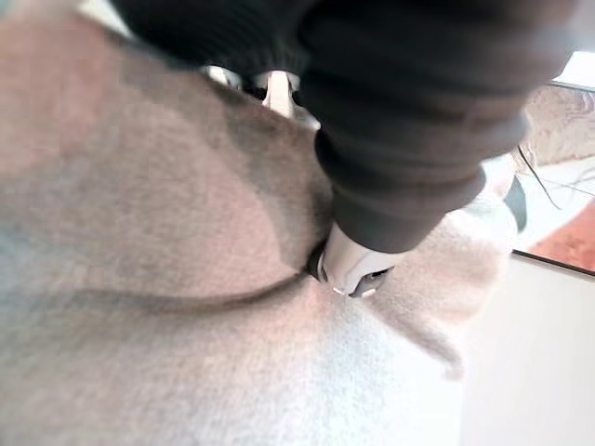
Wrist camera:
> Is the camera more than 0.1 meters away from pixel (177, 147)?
No
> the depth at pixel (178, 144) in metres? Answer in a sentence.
Along the camera's viewing axis, pixel (178, 144) is 0.080 meters out.
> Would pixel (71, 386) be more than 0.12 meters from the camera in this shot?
No
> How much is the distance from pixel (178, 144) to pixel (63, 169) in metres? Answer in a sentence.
A straight line from pixel (178, 144) to pixel (63, 169) would be 0.028 meters long.
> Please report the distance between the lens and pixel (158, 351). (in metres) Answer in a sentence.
The distance from the camera to pixel (158, 351) is 0.079 meters.
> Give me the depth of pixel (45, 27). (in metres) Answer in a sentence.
The camera's distance to pixel (45, 27) comes out to 0.068 meters.
